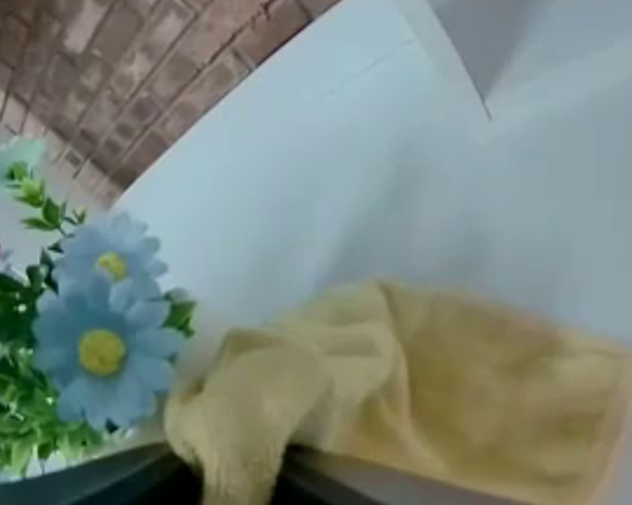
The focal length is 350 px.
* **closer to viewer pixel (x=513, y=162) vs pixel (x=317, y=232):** pixel (x=513, y=162)
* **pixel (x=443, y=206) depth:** 20 cm
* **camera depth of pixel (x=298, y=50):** 41 cm
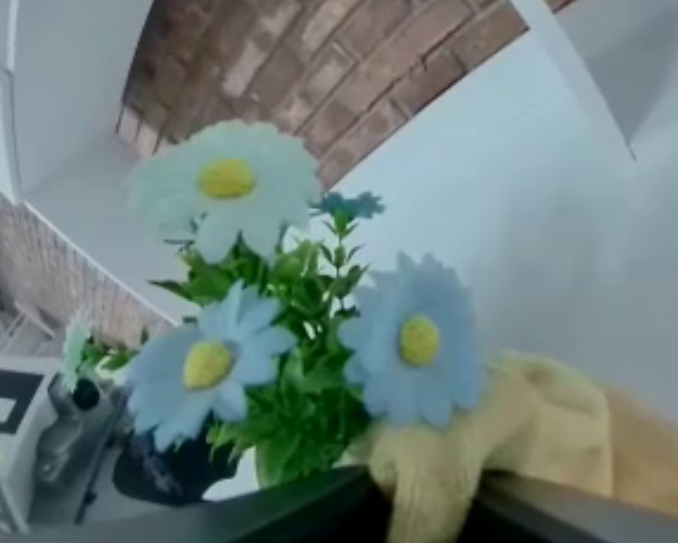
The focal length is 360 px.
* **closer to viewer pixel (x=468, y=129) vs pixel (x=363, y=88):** pixel (x=468, y=129)
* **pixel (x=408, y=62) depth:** 49 cm
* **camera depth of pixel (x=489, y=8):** 39 cm
